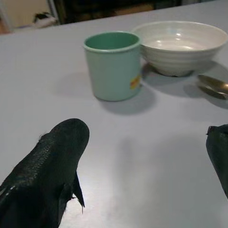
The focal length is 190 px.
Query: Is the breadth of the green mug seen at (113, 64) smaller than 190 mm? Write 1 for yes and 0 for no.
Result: 1
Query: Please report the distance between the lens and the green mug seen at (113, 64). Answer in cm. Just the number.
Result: 26.5
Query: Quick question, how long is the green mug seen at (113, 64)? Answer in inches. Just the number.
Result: 4.5
